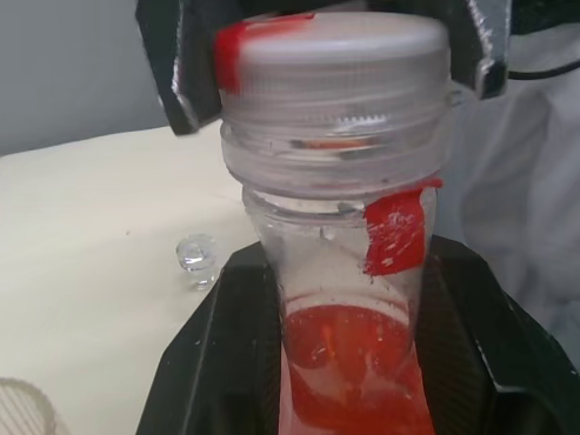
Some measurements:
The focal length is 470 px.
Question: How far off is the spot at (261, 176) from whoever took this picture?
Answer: approximately 66 mm

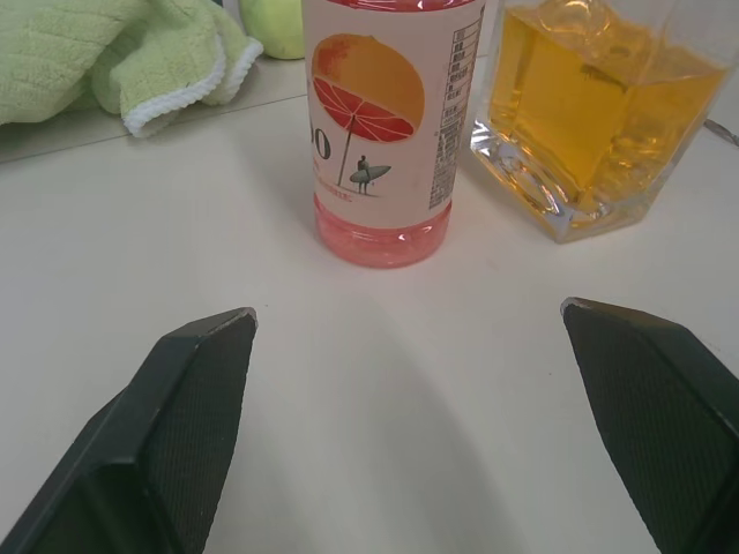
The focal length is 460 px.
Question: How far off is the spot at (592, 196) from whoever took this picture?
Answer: approximately 198 mm

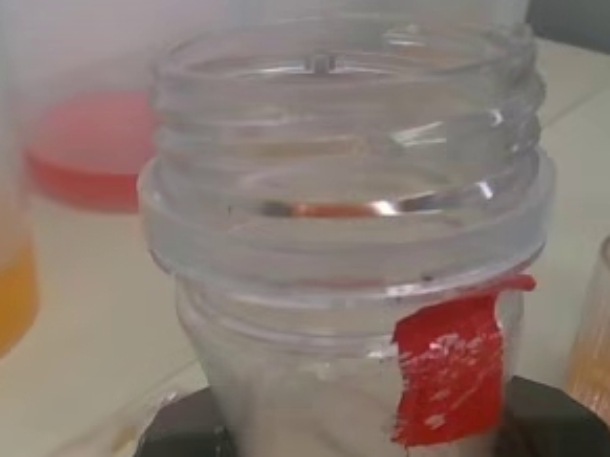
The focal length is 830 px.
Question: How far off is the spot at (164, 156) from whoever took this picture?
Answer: approximately 74 mm

